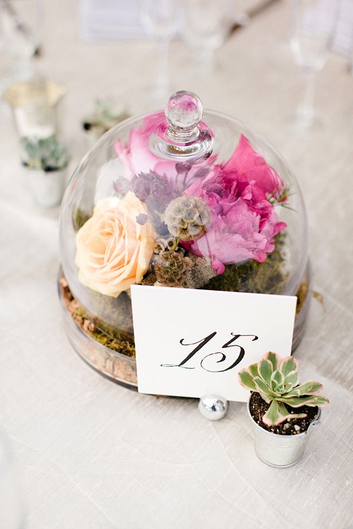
The longest measurement of the white table number card is around 0.122 m.
The estimated width of the peach rose is 0.061 m.
The span of the glass cloche dome from edge to edge is 0.206 m.
The vector from the pink peony seen at column 237, row 210 to the peach rose seen at column 115, row 246 has a length of 0.099 m.
The width across the small metal bucket seen at column 280, row 444 works out to 0.056 m.
